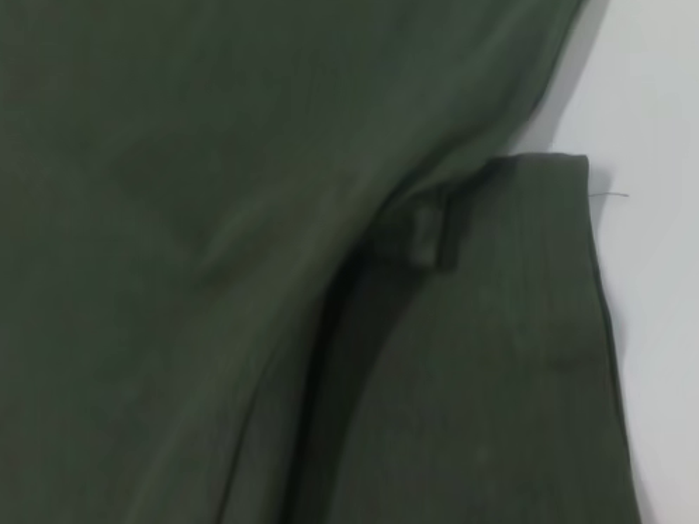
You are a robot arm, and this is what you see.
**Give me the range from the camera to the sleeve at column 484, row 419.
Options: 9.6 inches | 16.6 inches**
9.6 inches

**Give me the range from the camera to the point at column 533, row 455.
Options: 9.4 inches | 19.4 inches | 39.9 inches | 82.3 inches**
9.4 inches

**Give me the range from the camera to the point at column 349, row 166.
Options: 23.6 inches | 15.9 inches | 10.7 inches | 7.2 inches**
10.7 inches

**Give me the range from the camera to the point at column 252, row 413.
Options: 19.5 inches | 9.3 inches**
9.3 inches

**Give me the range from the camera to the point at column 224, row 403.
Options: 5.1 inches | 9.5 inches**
9.5 inches

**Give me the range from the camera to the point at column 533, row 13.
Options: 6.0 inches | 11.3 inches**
11.3 inches

